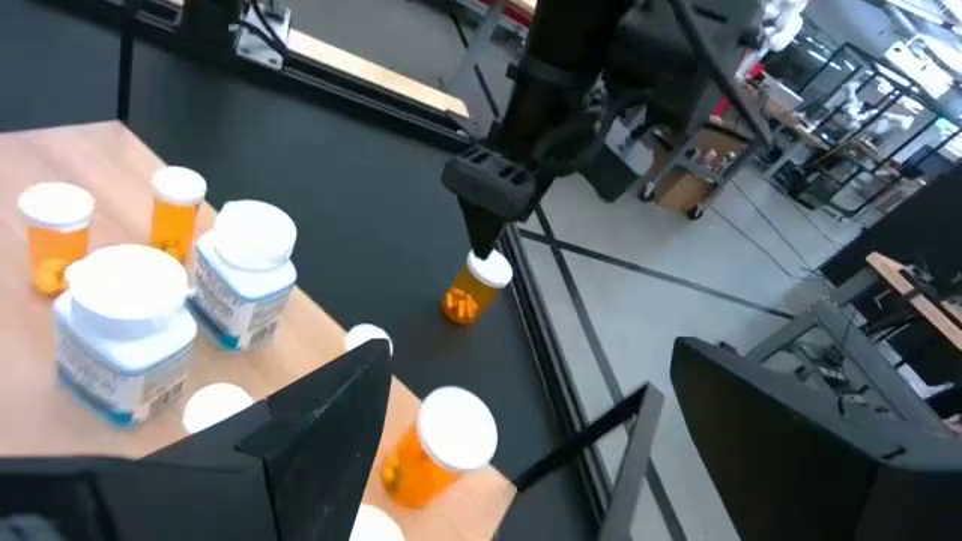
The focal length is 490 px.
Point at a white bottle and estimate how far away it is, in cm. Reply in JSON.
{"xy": [245, 275], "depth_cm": 25.3}
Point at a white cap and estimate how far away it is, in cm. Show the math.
Location: (456, 420)
Edges: (456, 388), (456, 471)
Size in the image = 471 - 388 = 83 px
Physical size: about 4.5 cm
Distance from the camera = focal length * physical size / size in the image = 490 * 4.5 / 83 = 26.6 cm
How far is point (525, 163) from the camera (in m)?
0.358
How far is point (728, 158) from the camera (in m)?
3.707
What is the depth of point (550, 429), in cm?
43.8
